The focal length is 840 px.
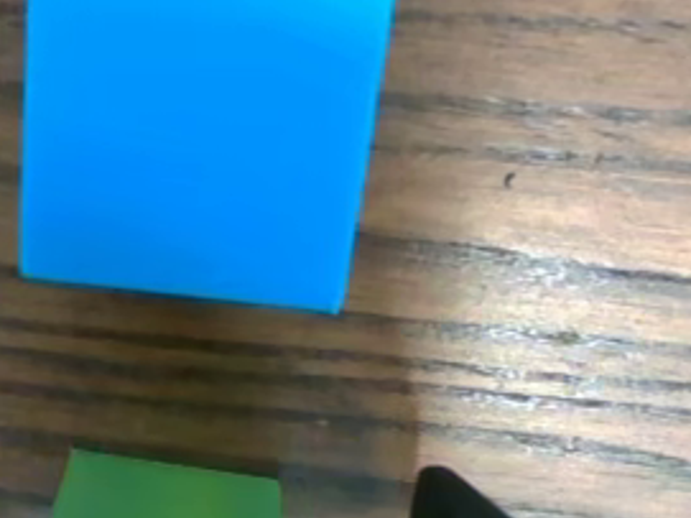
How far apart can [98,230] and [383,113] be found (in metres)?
0.039

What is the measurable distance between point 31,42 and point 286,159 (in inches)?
0.80

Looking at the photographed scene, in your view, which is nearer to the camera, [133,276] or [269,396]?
[133,276]

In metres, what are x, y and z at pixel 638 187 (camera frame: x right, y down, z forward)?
(0.030, -0.008, 0.096)

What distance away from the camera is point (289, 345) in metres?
0.096

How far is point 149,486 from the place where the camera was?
3.71 inches

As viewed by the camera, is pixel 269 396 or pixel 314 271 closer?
pixel 314 271

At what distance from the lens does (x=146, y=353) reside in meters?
0.095

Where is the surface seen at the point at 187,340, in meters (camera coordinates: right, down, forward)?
(-0.018, 0.009, 0.095)

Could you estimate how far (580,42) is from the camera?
90 mm

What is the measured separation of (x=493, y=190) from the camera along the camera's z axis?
94 millimetres

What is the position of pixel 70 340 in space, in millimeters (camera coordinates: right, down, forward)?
(-32, 10, 93)

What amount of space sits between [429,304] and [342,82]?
0.042 m

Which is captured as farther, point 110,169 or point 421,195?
point 421,195

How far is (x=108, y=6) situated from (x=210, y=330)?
0.046m

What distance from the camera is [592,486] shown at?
108 millimetres

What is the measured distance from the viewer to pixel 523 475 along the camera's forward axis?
0.106m

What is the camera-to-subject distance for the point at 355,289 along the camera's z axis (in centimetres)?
9.5

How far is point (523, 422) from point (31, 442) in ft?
0.193

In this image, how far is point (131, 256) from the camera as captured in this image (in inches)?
2.45

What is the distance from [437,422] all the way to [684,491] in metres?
0.032
